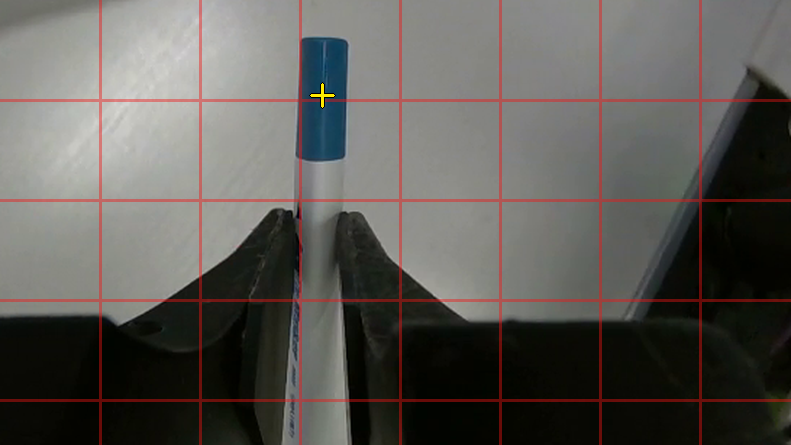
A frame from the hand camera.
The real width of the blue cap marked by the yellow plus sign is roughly 1.1 cm.
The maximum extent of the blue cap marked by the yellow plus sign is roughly 3.0 cm.
